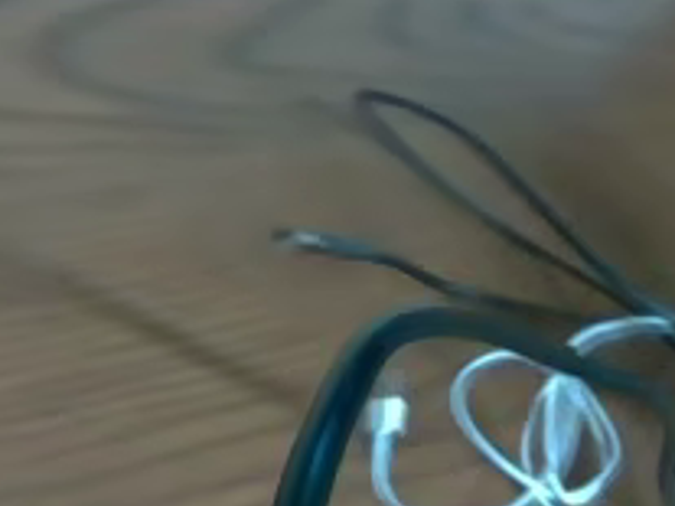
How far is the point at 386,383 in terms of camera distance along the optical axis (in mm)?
470

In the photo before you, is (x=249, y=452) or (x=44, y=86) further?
(x=44, y=86)

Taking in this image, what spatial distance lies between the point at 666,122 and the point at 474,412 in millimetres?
381

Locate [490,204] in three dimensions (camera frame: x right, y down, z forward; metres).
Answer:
(0.084, -0.027, 0.593)

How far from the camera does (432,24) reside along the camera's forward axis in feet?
2.196

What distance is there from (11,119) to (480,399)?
0.809 ft

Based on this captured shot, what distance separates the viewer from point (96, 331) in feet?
1.299

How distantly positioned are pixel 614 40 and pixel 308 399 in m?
0.485

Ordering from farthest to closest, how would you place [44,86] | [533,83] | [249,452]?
[533,83]
[44,86]
[249,452]

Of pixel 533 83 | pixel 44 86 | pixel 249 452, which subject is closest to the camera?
pixel 249 452

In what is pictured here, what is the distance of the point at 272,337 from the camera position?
0.446 meters

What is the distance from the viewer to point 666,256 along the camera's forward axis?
2.210ft

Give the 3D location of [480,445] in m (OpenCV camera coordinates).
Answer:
(0.063, 0.086, 0.481)

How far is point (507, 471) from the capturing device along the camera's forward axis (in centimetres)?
48.3

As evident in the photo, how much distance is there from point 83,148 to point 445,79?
268mm

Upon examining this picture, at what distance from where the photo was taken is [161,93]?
48.9 centimetres

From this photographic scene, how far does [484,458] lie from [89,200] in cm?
20.8

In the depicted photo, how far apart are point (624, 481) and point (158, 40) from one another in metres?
0.312

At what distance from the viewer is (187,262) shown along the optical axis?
0.441 metres

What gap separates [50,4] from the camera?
0.478 m

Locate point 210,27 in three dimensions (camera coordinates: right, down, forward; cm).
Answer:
(-6.6, -11.5, 53.6)

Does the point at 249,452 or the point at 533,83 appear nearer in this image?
the point at 249,452
